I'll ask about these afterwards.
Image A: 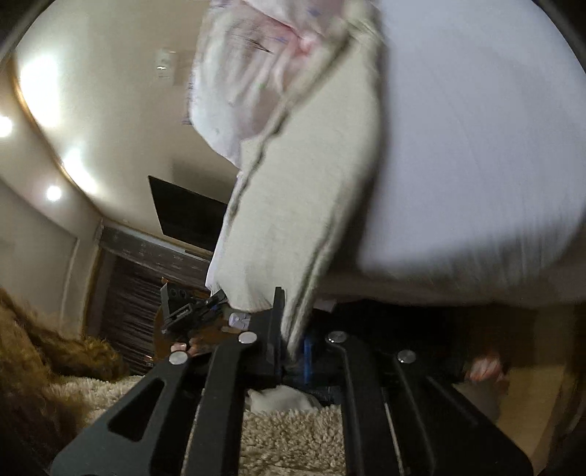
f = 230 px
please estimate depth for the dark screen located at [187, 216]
146 cm
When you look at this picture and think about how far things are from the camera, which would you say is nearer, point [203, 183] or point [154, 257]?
Point [203, 183]
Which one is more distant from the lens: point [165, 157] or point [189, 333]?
Point [165, 157]
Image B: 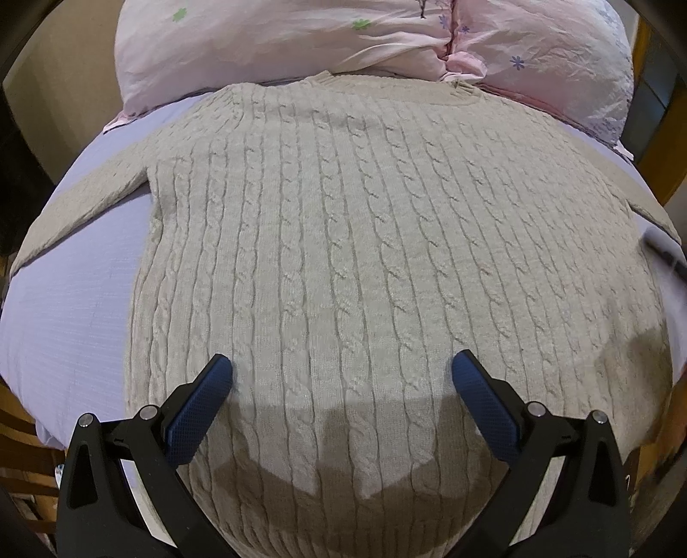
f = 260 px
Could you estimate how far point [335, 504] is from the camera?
8 cm
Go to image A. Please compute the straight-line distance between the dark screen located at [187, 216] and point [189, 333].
127 cm
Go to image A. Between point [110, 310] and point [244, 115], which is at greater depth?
Point [110, 310]
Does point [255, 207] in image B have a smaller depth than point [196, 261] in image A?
Yes
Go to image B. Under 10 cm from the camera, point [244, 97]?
No
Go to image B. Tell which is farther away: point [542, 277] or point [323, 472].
Point [542, 277]
